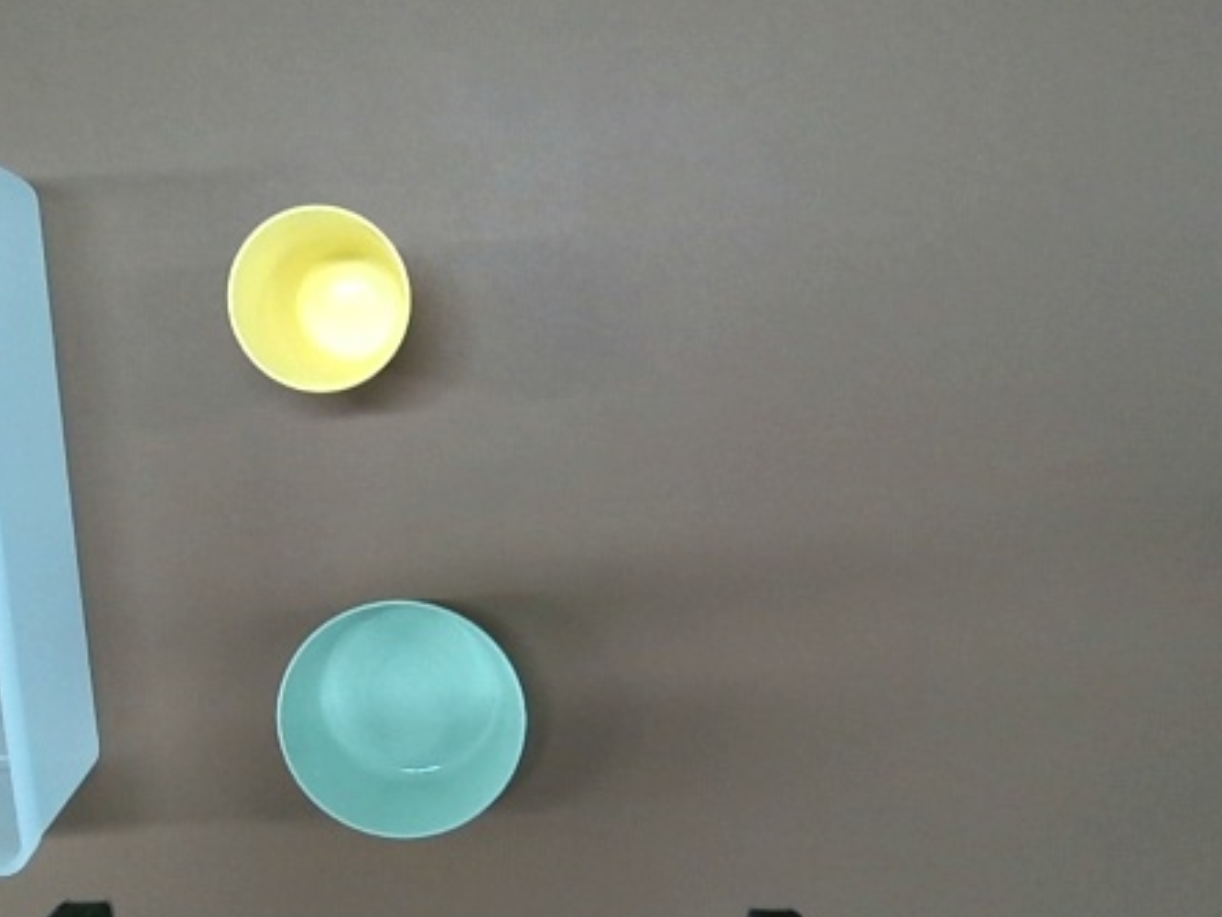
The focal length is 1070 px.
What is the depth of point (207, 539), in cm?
54.4
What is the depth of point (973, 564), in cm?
53.9
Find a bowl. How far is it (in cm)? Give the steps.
Position in the image: (399, 715)
Opposite edges: (278, 719), (525, 719)
Span in the image = 525 − 278 = 247 px
Physical span ≈ 12.3 cm
Depth = focal length × physical span / span in the image = 1070 × 12.3 / 247 = 53.3 cm
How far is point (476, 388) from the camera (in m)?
0.529
